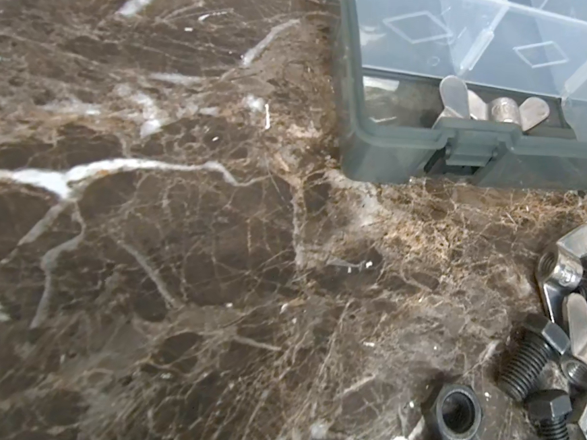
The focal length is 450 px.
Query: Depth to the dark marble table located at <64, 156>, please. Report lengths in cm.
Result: 20.4 centimeters.
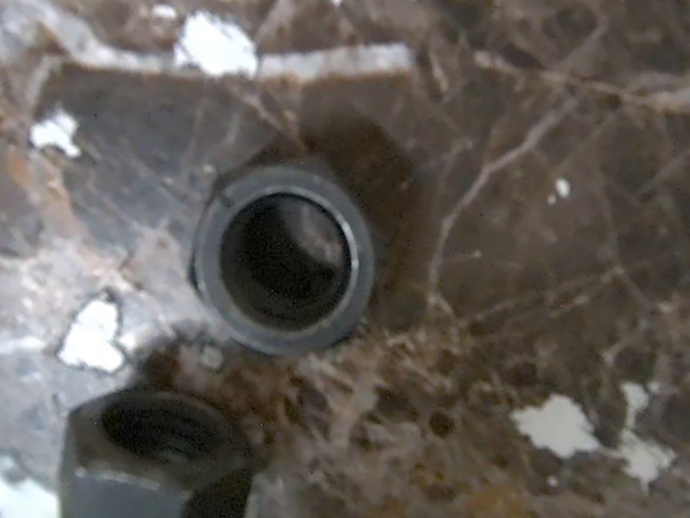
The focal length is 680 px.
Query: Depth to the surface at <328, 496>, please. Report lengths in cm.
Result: 9.5 centimeters.
